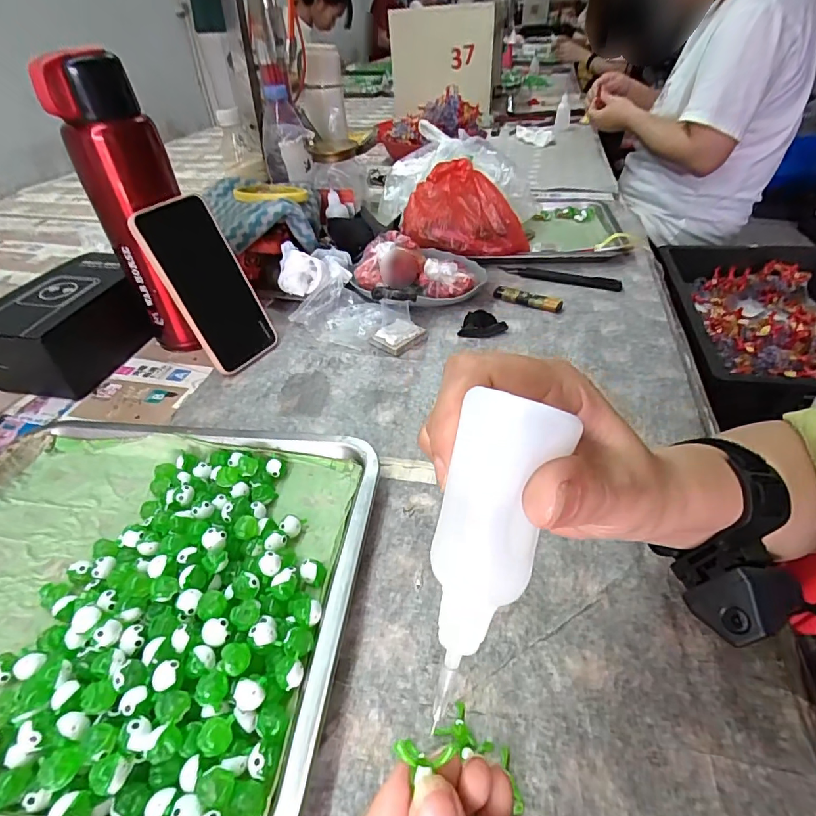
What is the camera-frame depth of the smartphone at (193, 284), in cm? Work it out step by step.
Opposite edges: (158, 204), (253, 363)
Actual size parallel to the image plane ≈ 18.6 cm
Apparent size = √((253 − 158)² + (363 − 204)²) = 185 px
Focal length ≈ 470 px
Depth = focal length × actual size ÷ apparent size = 470 × 18.6 ÷ 185 = 47.3 cm
